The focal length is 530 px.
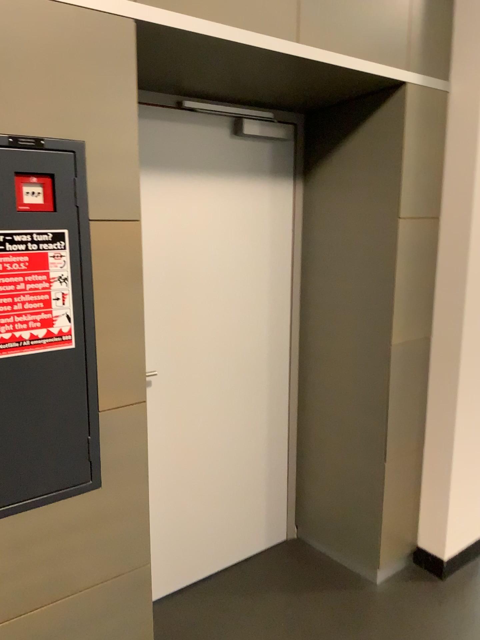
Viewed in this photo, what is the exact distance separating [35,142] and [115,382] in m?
0.63

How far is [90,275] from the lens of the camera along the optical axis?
1347 mm

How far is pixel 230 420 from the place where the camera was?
2.34 meters

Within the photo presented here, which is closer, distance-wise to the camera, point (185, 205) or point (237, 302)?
point (185, 205)

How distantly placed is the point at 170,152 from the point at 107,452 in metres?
1.09

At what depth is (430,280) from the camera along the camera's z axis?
2.21 meters

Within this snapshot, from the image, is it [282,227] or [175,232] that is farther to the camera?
[282,227]

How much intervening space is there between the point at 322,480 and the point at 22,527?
1.50 m

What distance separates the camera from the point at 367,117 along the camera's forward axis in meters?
2.10

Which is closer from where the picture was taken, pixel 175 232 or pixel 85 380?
pixel 85 380

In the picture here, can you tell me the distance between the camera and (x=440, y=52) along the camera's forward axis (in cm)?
204

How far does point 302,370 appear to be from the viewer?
2.48 meters

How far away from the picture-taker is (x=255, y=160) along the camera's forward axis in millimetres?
2199

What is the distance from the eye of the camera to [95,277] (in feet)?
4.45

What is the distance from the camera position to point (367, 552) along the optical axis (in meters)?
2.34

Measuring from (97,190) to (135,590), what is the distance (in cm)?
117

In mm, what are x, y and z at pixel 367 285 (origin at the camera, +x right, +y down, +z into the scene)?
(533, -116, 2205)

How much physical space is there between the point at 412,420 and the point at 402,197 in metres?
0.94

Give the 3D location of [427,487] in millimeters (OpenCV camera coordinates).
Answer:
(839, 777, 2367)

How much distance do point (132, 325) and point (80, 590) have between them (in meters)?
0.75

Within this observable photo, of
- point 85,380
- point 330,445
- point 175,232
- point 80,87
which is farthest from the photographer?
point 330,445

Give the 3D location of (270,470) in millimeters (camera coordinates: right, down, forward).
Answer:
(147, 746, 2527)

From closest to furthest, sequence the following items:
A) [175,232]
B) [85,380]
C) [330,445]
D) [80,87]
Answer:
[80,87]
[85,380]
[175,232]
[330,445]
